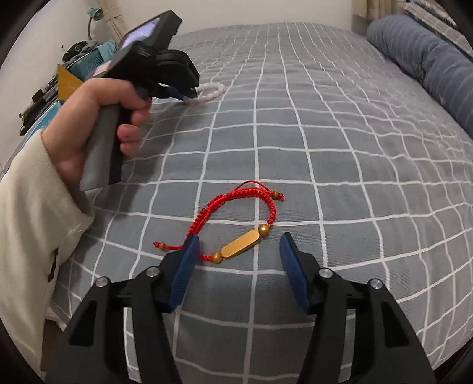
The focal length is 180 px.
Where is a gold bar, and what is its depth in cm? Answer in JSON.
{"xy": [247, 240], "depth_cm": 12.1}
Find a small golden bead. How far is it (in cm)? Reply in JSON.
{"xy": [263, 228], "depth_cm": 12.4}
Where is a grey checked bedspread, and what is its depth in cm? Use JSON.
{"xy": [317, 118], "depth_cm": 19.2}
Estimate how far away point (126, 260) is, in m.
0.126
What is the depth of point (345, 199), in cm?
13.4
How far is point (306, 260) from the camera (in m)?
0.088
